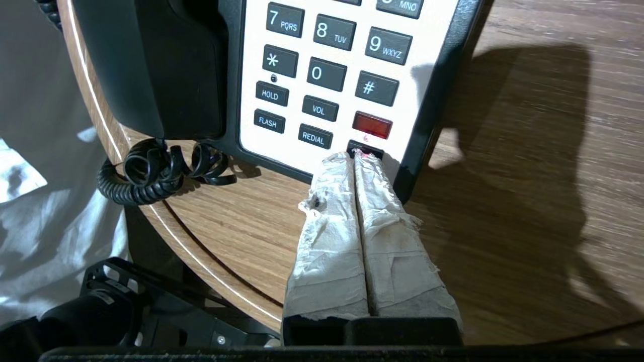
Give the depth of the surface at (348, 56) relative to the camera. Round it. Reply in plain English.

In camera coordinates, the surface at (348, 56) has a depth of 0.12 m.

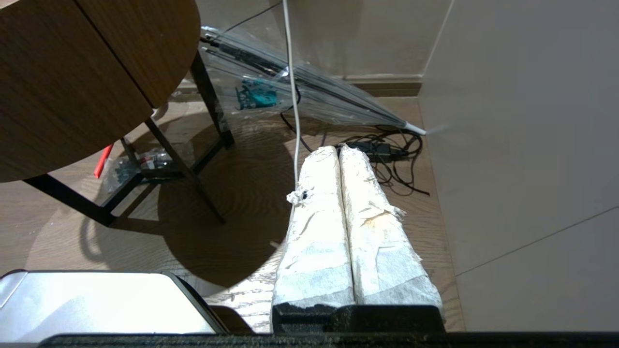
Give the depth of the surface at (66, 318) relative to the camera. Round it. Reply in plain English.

In camera coordinates, the surface at (66, 318) has a depth of 0.41 m.

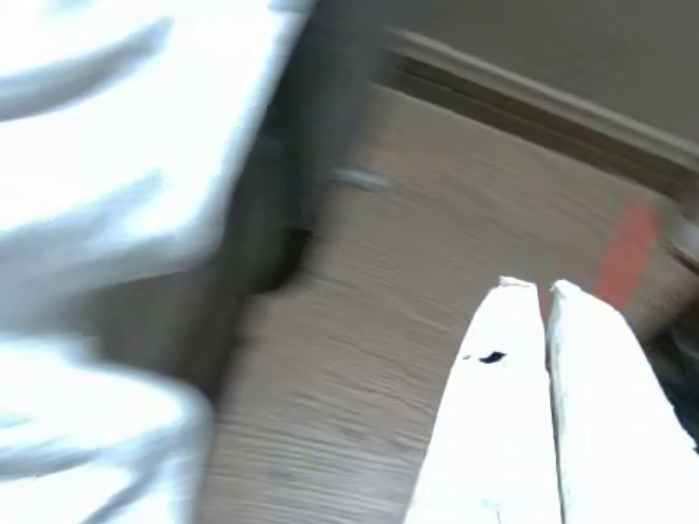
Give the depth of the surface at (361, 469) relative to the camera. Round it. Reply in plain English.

In camera coordinates, the surface at (361, 469) has a depth of 0.83 m.

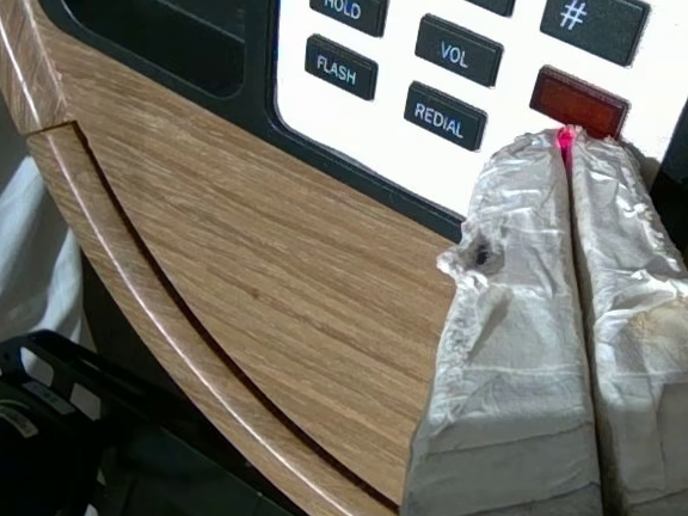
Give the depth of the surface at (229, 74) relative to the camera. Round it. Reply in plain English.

In camera coordinates, the surface at (229, 74) has a depth of 0.16 m.

